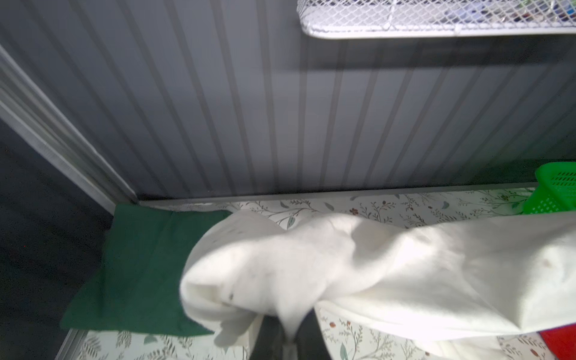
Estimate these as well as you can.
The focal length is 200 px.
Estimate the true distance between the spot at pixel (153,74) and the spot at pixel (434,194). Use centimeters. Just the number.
62.3
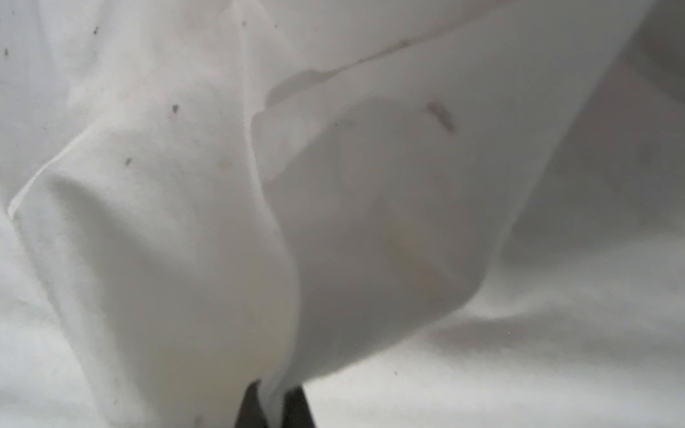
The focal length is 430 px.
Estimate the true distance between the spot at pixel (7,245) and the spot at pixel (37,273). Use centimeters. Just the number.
2.1
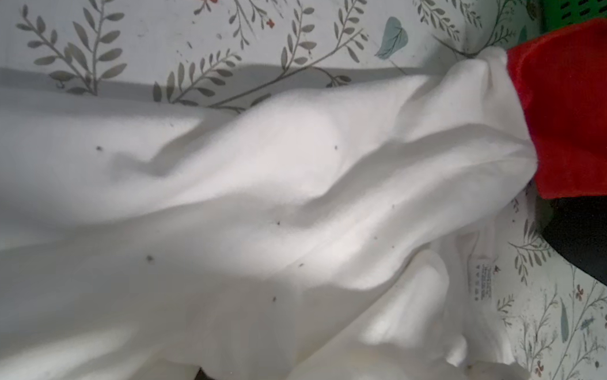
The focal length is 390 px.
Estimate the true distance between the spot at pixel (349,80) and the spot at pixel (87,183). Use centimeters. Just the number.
15.0
